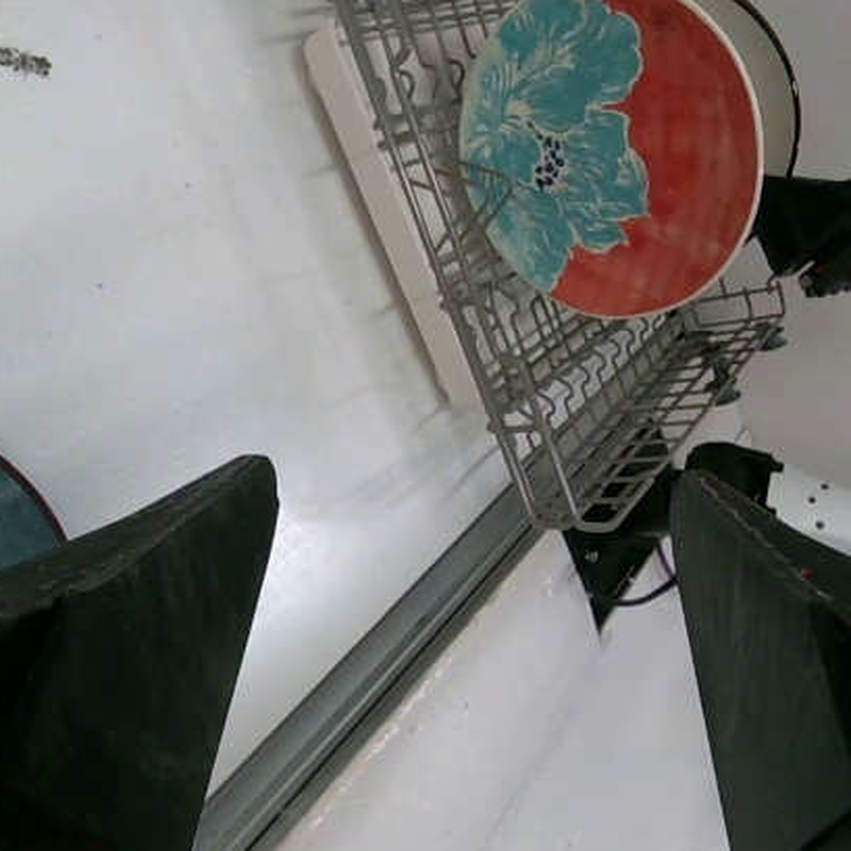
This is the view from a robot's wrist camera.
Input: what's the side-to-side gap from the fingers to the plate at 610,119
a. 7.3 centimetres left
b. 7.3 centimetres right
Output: b
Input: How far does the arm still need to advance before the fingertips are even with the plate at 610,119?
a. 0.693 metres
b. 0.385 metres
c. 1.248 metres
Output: b
